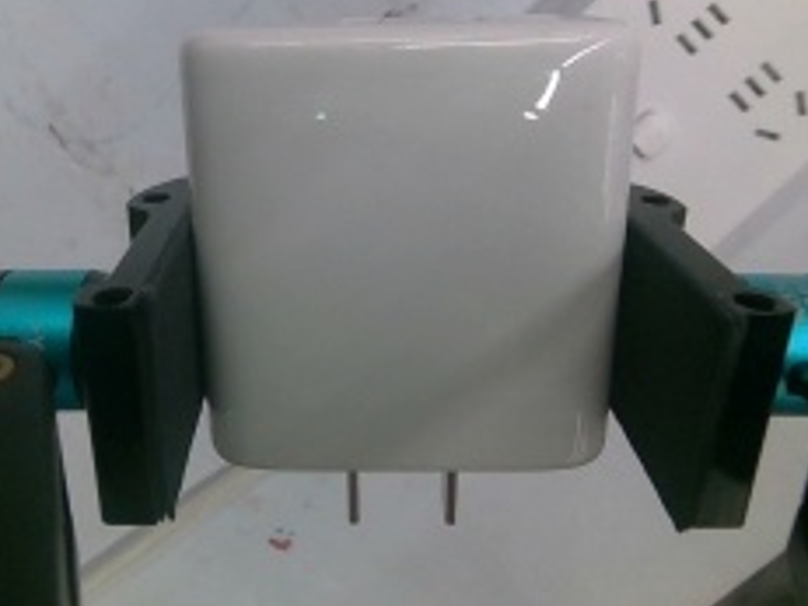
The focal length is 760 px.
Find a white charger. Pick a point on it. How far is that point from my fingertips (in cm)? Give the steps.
Where the fingertips would meet: at (393, 278), depth ≈ 11.4 cm
White charger: at (407, 148), depth ≈ 8.5 cm
Ahead = object depth - fingertip depth = 8.5 - 11.4 = -2.9 cm
Right of the fingertips ≈ -0.1 cm
Down from the fingertips ≈ -1.6 cm
Distance = sqrt(ahead^2 + right^2 + down^2) = sqrt((-2.9)^2 + (-0.1)^2 + (-1.6)^2) = 3.3 cm
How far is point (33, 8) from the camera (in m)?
0.268
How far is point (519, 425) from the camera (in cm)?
9.3
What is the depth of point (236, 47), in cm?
8.2
